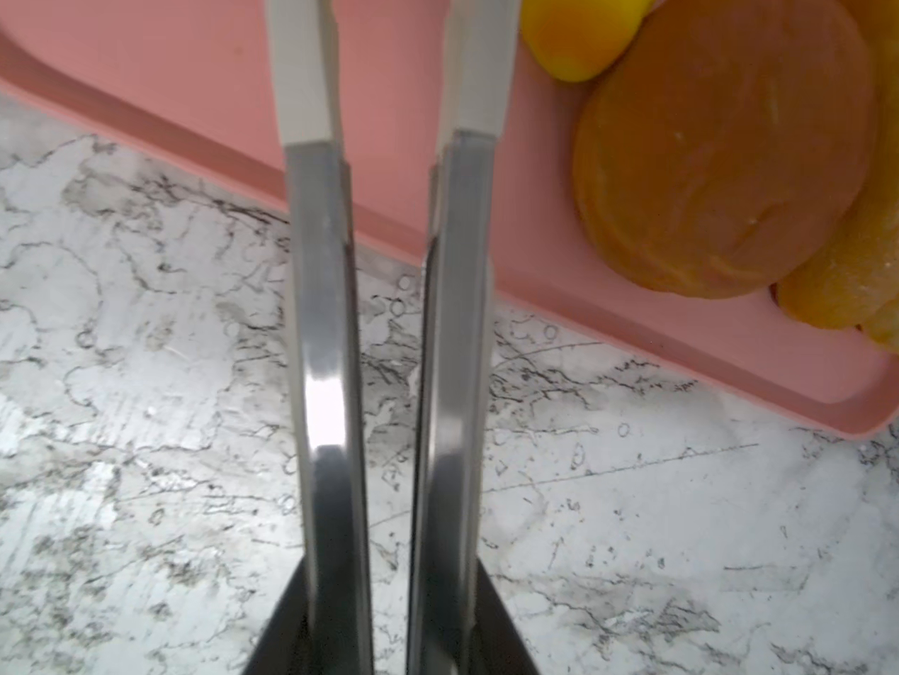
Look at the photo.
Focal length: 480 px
The brown bun sits on which side of the fingers, left or right?
Right
The brown bun: how far in front of the fingers, along the direction the hand points? [mm]
71 mm
Is the brown bun higher or lower than the gripper's aim point in the wrist camera, and by what distance? [mm]
71 mm up
